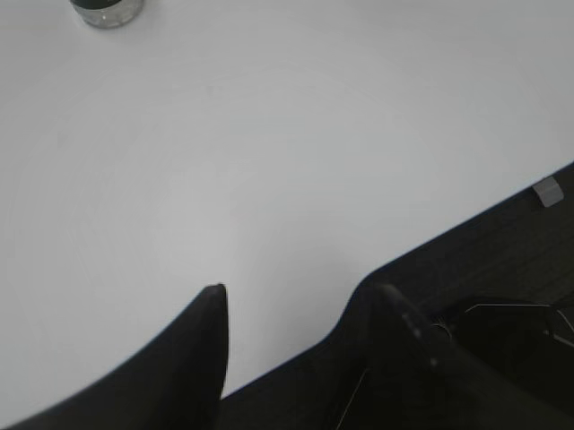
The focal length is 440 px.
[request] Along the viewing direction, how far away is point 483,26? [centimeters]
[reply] 38.8 centimeters
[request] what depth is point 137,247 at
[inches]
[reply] 12.8 inches
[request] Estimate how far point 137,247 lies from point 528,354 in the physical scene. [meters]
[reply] 0.594 meters
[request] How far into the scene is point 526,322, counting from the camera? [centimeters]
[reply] 82.3 centimeters
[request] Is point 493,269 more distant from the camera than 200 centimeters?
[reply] no
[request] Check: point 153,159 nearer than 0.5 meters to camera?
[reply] yes
